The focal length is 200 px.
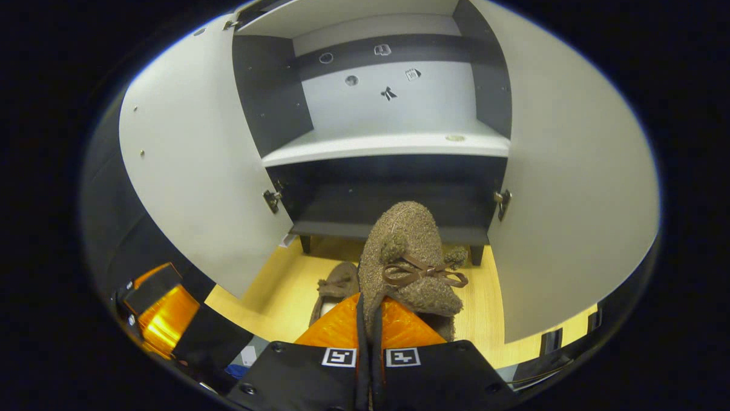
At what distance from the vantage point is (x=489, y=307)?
0.938 ft

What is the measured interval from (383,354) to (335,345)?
0.025 meters

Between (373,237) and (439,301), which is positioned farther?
(373,237)

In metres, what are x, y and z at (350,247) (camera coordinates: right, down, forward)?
(-0.040, 0.130, 0.511)

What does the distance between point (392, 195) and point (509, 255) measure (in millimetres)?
335

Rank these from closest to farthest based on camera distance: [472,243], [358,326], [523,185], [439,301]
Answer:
[358,326], [439,301], [523,185], [472,243]

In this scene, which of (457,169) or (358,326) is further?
(457,169)

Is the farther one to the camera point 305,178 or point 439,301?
point 305,178

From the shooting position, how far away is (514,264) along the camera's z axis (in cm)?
19.6

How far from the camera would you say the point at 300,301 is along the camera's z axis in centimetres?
37.4

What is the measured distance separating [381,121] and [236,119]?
0.378 metres

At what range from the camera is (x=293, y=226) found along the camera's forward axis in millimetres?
443

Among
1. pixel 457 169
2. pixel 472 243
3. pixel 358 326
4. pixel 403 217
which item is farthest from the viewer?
pixel 457 169

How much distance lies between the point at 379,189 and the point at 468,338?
18.62 inches

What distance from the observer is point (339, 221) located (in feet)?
1.442

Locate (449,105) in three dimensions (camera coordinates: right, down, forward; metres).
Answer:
(0.225, -0.311, 0.422)

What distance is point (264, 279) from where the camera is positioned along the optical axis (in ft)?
1.451

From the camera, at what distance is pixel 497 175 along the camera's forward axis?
0.270m

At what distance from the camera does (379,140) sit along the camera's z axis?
29.6 centimetres

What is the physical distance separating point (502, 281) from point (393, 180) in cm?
43.1

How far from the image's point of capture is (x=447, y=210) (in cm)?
40.7

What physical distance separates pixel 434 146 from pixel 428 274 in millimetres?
195

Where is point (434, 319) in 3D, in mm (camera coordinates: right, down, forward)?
(51, 94, 112)
